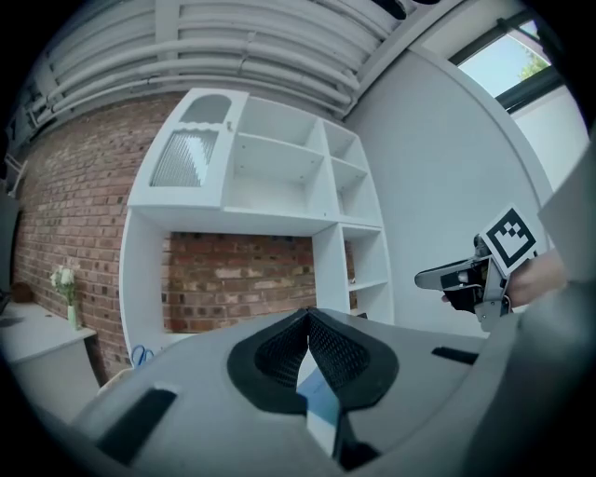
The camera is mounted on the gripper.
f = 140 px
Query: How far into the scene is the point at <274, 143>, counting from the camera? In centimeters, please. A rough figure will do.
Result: About 49 centimeters
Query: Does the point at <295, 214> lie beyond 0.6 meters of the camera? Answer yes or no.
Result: No
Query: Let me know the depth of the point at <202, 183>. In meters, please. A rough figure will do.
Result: About 0.33 meters
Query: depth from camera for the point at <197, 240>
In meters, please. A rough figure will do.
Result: About 0.56 meters
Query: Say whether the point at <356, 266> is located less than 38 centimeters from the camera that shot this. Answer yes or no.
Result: No
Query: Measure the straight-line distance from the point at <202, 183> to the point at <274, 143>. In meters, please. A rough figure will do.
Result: About 0.32 meters
